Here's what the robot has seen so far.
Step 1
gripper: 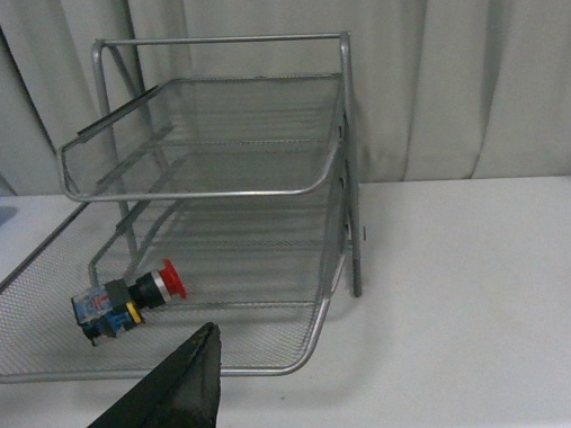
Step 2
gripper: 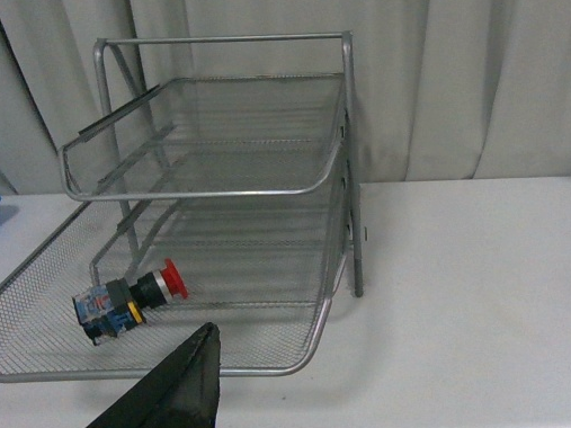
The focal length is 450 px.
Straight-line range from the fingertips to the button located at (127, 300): thirty centimetres.
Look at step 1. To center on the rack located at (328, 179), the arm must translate left.
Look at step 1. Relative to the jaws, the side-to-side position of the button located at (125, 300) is eighteen centimetres to the left.
